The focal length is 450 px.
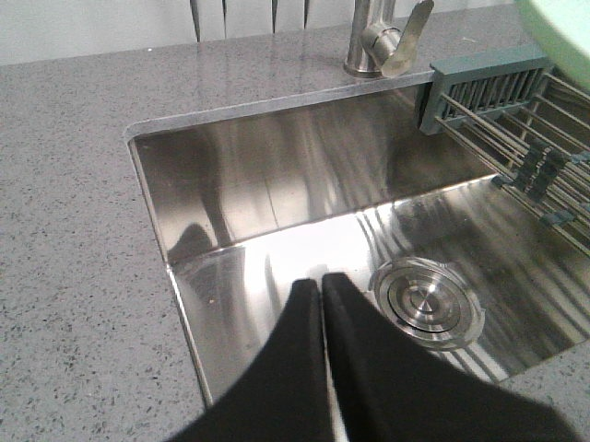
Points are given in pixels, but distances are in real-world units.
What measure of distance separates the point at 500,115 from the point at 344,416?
0.64 m

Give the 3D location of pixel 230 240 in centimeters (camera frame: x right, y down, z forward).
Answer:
(-7.6, 5.4, 61.6)

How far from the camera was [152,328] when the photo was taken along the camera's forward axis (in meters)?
0.26

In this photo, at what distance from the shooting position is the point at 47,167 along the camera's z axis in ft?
1.23

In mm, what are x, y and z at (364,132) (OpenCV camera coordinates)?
(105, -92, 602)

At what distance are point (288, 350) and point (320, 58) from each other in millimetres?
546

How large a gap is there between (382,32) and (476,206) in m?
0.32

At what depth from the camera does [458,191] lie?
69.7cm

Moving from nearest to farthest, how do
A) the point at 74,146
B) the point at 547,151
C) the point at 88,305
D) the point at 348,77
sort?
the point at 88,305 → the point at 74,146 → the point at 547,151 → the point at 348,77

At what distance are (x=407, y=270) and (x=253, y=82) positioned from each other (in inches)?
12.69

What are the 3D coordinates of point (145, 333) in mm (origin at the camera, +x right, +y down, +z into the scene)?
(-80, 76, 260)

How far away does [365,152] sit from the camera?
2.063ft

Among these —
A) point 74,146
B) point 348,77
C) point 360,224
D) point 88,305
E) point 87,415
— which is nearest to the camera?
point 87,415

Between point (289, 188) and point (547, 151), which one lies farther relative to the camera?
point (289, 188)

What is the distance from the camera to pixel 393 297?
1.852ft

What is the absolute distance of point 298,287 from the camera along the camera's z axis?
0.11 metres

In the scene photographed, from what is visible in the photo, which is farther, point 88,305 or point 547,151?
point 547,151

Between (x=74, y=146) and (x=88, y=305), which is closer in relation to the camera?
(x=88, y=305)

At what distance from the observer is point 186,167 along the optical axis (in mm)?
515

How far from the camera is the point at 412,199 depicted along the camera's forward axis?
26.29 inches

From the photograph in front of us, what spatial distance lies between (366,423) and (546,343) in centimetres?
57.9

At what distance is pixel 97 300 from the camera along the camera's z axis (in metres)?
0.28

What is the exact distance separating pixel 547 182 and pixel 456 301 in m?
0.18
